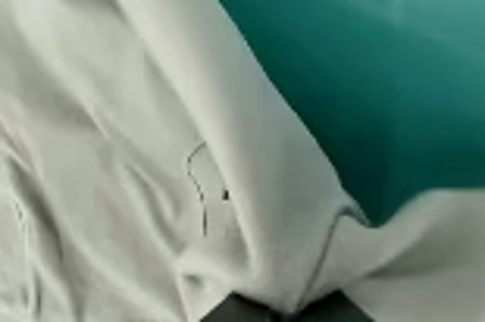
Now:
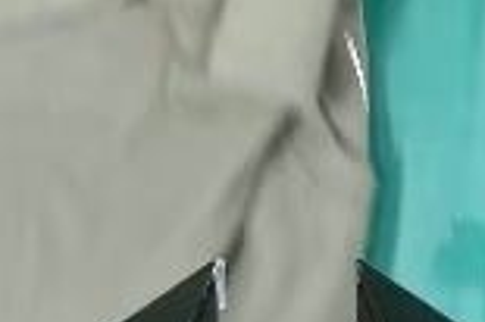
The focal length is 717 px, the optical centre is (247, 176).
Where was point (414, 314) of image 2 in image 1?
on the gripper
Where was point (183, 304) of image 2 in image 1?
on the gripper
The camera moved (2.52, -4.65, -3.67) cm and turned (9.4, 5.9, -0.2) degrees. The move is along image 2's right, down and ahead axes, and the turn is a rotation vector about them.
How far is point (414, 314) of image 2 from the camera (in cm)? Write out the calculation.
Same point in image 1: it moves with the camera, so can't triangulate
Depth ~ 13.2 cm
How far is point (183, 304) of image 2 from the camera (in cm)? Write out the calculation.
Same point in image 1: it moves with the camera, so can't triangulate
Depth ~ 14.0 cm
